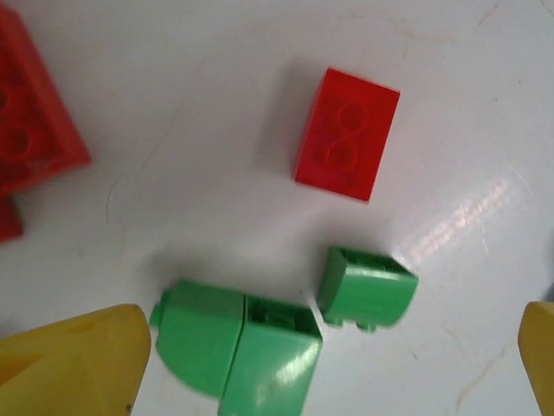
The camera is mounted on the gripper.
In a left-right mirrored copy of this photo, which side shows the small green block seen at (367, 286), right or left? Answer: left
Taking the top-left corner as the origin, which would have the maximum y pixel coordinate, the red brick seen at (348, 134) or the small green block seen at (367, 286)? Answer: the small green block
